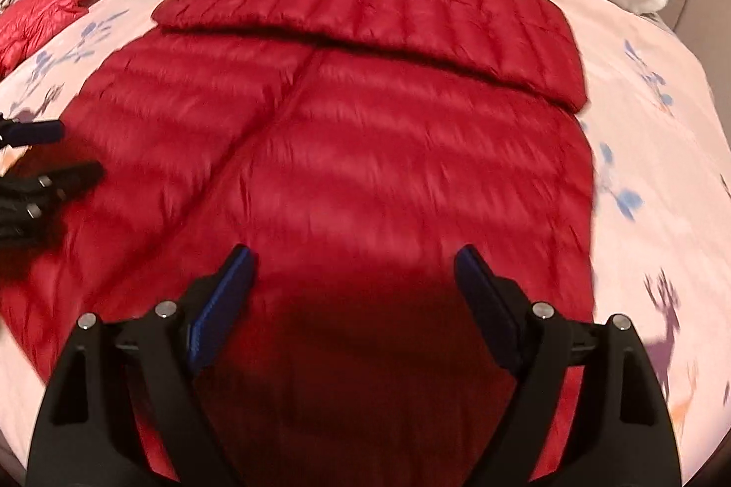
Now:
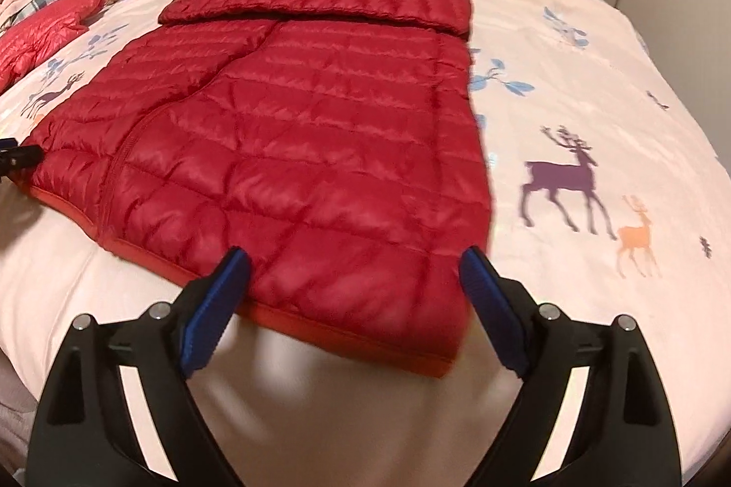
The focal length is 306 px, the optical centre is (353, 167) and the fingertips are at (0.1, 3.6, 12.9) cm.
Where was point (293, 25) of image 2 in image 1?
[340, 65]
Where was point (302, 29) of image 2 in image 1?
[356, 77]
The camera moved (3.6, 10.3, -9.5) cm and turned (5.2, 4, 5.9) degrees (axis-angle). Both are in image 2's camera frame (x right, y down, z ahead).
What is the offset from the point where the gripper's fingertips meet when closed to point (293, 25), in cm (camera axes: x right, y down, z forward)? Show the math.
In image 1: (340, 65)
Lens distortion: too large to triangulate
Estimated depth ≈ 29.1 cm
Right of the camera ≈ -6.3 cm
Down from the camera ≈ -14.9 cm
Offset = (right, down, depth) − fingertips = (-6.3, -14.9, 29.1) − (0.1, 3.6, 12.9) = (-6.4, -18.5, 16.2) cm
Between the fingers? no
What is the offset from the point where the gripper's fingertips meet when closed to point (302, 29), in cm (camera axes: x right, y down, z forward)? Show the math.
In image 1: (356, 77)
Lens distortion: too large to triangulate
Estimated depth ≈ 28.4 cm
Right of the camera ≈ -5.2 cm
Down from the camera ≈ -14.0 cm
Offset = (right, down, depth) − fingertips = (-5.2, -14.0, 28.4) − (0.1, 3.6, 12.9) = (-5.3, -17.6, 15.5) cm
Between the fingers? no
